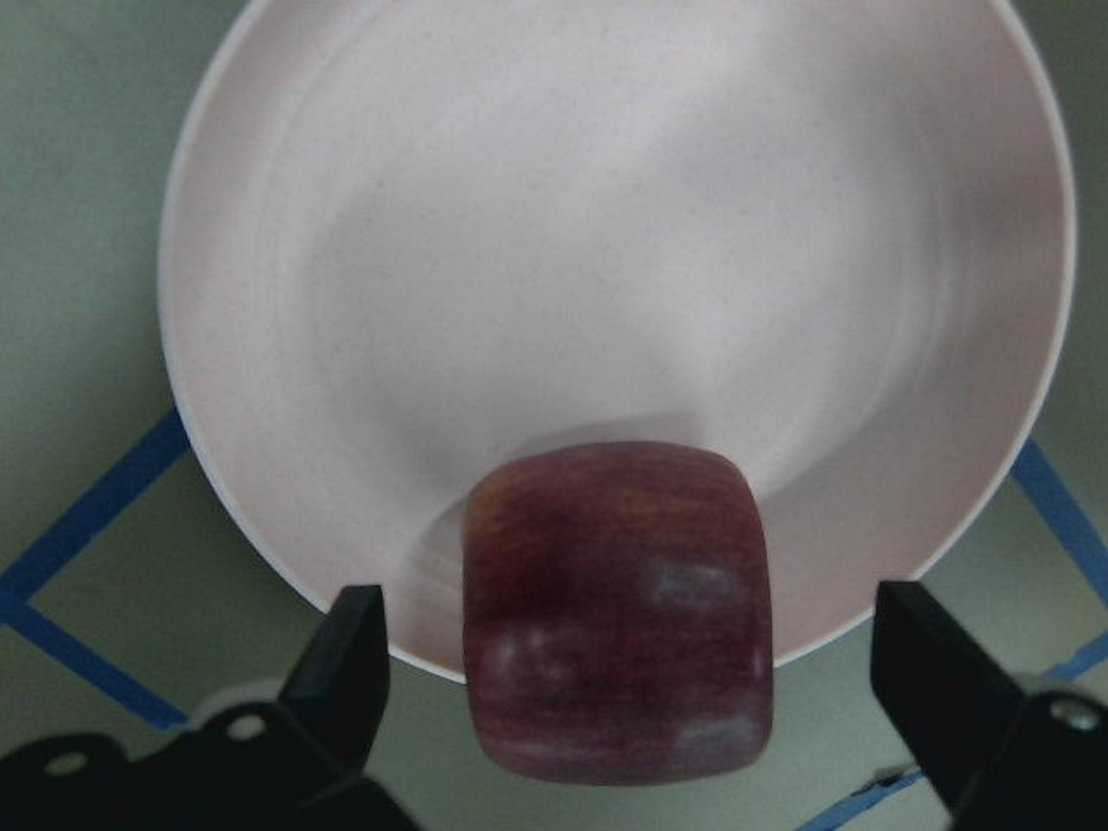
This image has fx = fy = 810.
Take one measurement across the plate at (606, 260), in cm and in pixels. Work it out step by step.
Actual size: about 19.4 cm
Edge pixels: (165, 340), (1062, 340)
Size in pixels = 1062 - 165 = 897 px
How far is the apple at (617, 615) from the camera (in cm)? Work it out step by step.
Actual size: about 6.9 cm
Edge pixels: (615, 442), (619, 783)
Size in pixels = sqrt((619 - 615)^2 + (783 - 442)^2) = 341 px
Depth = focal length * actual size / size in pixels = 810 * 6.9 / 341 = 16.4 cm
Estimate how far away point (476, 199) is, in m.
0.187
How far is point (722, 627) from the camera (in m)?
0.152
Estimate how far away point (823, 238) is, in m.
0.196
